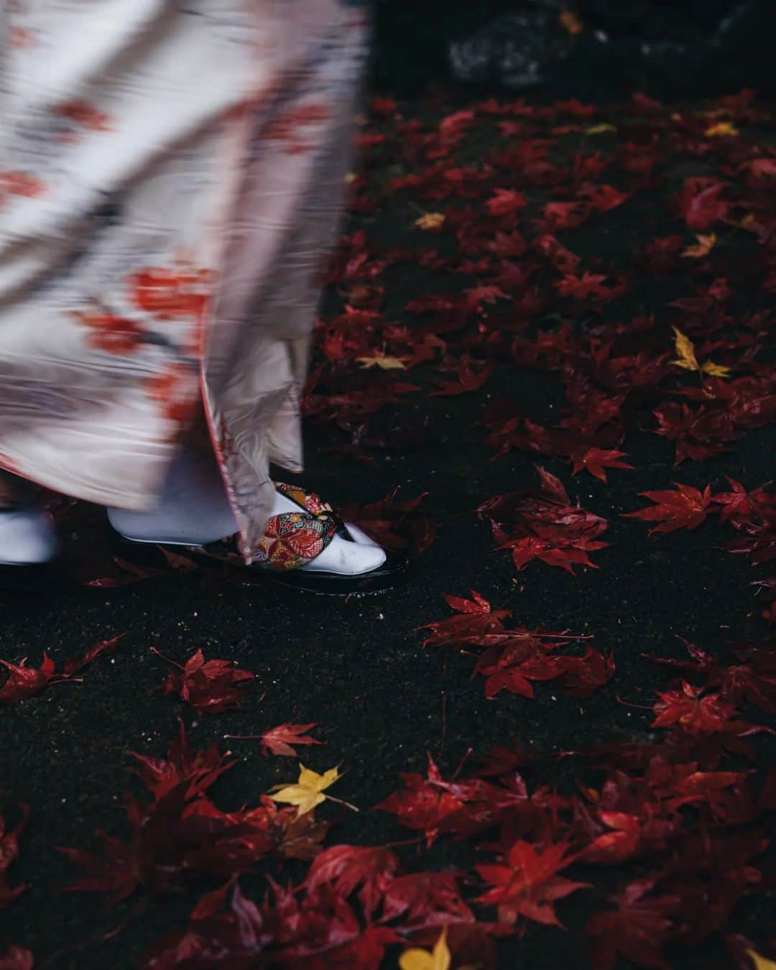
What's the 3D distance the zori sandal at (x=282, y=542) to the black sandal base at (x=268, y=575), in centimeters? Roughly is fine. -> The zori sandal at (x=282, y=542) and the black sandal base at (x=268, y=575) are 5 cm apart.
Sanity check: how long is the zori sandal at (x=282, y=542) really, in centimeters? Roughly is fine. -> Measured along its longest side, the zori sandal at (x=282, y=542) is about 24 cm.
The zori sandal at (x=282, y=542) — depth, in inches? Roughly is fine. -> In camera coordinates, the zori sandal at (x=282, y=542) has a depth of 45 in.
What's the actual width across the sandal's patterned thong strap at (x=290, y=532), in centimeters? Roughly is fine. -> The width across the sandal's patterned thong strap at (x=290, y=532) works out to 7 cm.
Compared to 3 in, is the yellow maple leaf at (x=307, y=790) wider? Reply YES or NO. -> NO
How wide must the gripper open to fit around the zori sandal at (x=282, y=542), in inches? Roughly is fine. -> The zori sandal at (x=282, y=542) is approximately 3 in in width.
